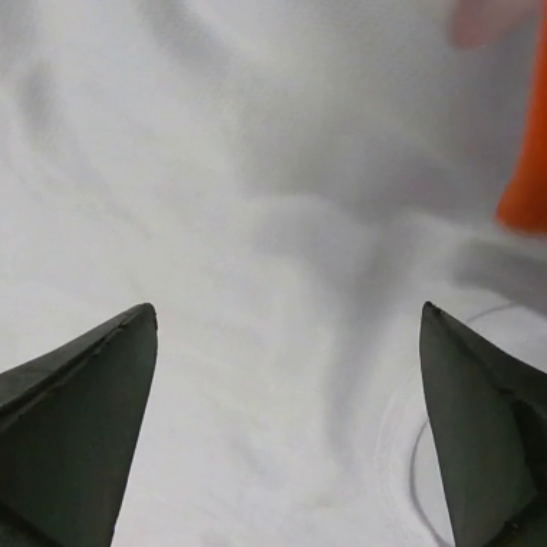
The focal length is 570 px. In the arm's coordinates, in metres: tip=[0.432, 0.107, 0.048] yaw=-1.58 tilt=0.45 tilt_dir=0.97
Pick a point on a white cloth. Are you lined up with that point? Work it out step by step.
White cloth: at (213, 114)
Spot straight below the gripper: (325, 254)
Gap right in the image ≈ -0.033 m
Gap up in the image ≈ 0.041 m
Image right, in the arm's axes = (cos(yaw), sin(yaw)) = (cos(-1.58), sin(-1.58)) = (-0.009, -1.000)
Image up, in the arm's axes = (-sin(yaw), cos(yaw)) = (1.000, -0.009)
Move = gap right × image right + gap up × image up = -0.033 × (-0.009, -1.000) + 0.041 × (1.000, -0.009) = (0.041, 0.033) m
Target = tip + move = (0.432, 0.107) + (0.041, 0.033) = (0.473, 0.140) m
Distance to move = √(0.041² + 0.033²) = 0.053 m
Lined up (within 0.02 m)? 0.053 ≥ 0.02, so no
